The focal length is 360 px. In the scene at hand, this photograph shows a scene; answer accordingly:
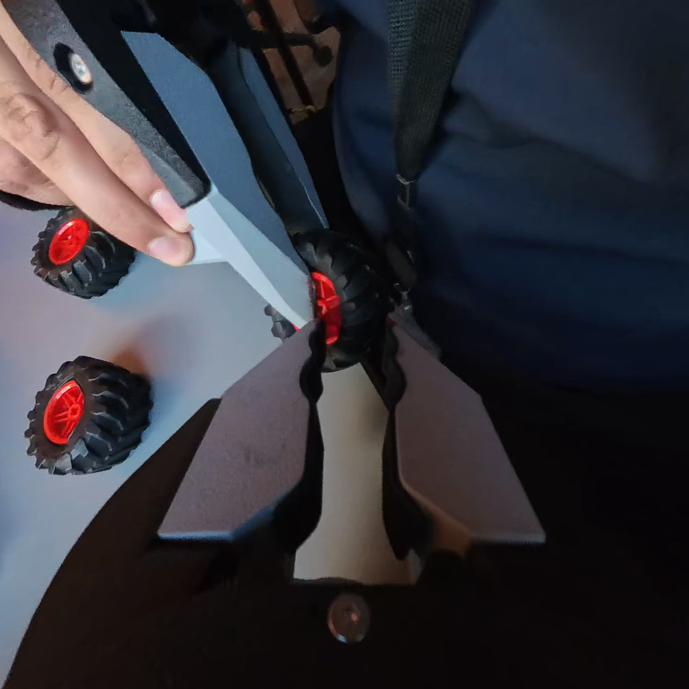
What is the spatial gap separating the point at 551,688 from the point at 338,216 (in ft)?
0.789

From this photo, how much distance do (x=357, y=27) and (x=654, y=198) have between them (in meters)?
0.162

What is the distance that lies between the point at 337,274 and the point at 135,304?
154 millimetres

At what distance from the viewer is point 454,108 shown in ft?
0.475

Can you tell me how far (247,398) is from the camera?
9.4 cm

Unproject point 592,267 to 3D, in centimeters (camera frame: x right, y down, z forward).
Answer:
(9.4, -2.9, 13.8)

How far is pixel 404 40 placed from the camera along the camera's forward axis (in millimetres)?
131

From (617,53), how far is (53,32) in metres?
0.135

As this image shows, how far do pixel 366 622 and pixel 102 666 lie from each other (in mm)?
34

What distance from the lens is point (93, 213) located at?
0.124 meters

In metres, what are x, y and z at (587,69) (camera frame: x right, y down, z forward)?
(0.065, -0.073, 0.099)

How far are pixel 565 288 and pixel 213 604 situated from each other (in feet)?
0.516

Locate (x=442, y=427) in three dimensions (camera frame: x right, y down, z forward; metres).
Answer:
(0.023, 0.020, 0.085)

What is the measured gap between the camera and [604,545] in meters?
0.059

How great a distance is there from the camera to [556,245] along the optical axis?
0.139m

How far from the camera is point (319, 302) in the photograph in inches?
5.54

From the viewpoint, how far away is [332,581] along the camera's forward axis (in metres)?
0.136

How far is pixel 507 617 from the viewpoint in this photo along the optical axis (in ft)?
0.155
